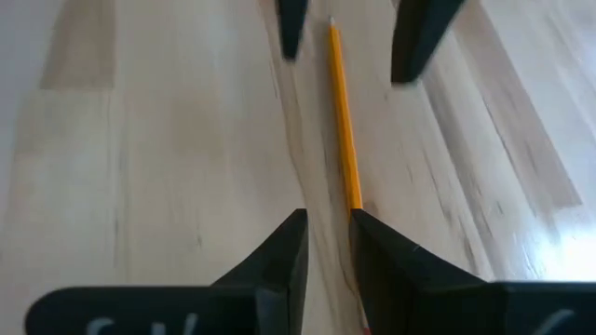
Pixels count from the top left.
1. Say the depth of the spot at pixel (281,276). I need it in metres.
Depth: 0.060 m.
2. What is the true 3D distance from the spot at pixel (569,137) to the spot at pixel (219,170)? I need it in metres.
Straight line: 0.238 m.
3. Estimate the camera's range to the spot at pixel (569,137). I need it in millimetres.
The spot at pixel (569,137) sits about 211 mm away.
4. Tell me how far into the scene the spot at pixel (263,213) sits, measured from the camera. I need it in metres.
The camera is 0.142 m from the spot at pixel (263,213).
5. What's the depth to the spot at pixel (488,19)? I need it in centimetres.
Roughly 23.9 cm.
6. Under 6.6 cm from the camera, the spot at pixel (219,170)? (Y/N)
N.
